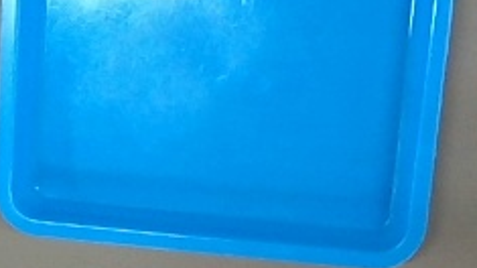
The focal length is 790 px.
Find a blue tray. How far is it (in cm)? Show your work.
Location: (222, 72)
Endpoints: (0, 57), (441, 98)
Span in the image = sqrt((441 - 0)^2 + (98 - 57)^2) = 443 px
Physical span ≈ 33.4 cm
Distance from the camera = focal length * physical span / span in the image = 790 * 33.4 / 443 = 59.6 cm
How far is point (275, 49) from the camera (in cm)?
61.3
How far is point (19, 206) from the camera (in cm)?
60.8
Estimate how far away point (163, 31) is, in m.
0.612
